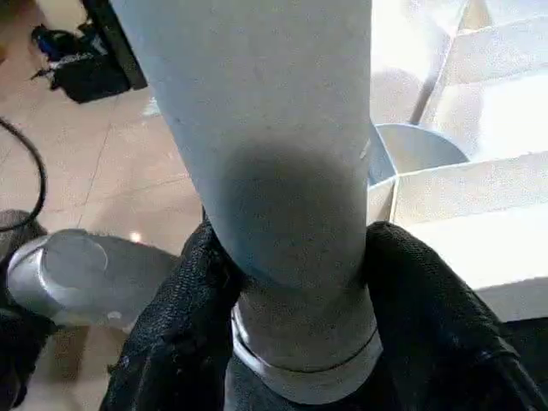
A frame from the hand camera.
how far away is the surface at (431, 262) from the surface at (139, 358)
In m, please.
0.068
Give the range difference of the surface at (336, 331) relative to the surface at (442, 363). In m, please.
0.032
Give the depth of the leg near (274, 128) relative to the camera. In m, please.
0.060
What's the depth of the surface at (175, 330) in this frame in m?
0.069
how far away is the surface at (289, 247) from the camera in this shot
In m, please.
0.077
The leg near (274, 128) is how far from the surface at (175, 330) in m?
0.045
